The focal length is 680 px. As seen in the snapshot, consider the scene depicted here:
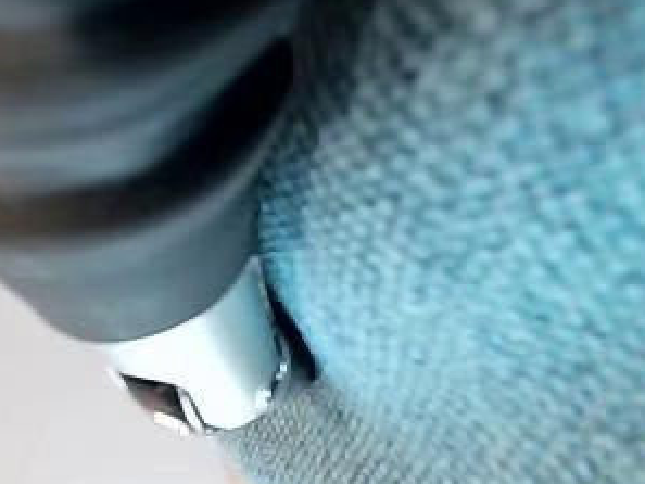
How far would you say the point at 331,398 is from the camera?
0.315ft

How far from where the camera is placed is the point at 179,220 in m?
0.065

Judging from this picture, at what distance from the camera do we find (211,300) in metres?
0.077

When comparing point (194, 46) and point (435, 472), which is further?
point (435, 472)

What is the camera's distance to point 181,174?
0.208 ft

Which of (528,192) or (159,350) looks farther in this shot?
(159,350)

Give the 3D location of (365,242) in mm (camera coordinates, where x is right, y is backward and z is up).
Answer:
(4, -68, 0)

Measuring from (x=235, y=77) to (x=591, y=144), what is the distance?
3.2 cm

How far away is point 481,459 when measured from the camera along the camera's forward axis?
0.274 ft

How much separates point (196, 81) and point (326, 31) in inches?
0.51

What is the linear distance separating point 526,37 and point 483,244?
18mm

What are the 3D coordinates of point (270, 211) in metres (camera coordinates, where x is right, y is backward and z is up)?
(-0.006, -0.075, 0.003)

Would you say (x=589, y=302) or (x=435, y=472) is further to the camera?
(x=435, y=472)

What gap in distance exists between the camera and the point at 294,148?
0.070 meters

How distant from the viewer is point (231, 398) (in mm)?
91

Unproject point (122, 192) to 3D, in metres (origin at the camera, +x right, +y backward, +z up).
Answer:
(-0.018, -0.062, 0.004)

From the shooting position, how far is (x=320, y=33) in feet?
0.214

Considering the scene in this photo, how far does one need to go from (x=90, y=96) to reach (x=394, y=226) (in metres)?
0.029

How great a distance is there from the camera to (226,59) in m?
0.065
